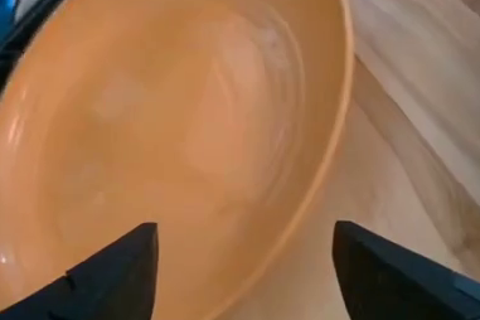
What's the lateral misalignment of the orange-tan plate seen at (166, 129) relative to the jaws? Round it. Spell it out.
left four centimetres

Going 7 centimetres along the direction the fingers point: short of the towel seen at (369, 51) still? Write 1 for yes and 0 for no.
not in frame

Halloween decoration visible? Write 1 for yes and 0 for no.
0

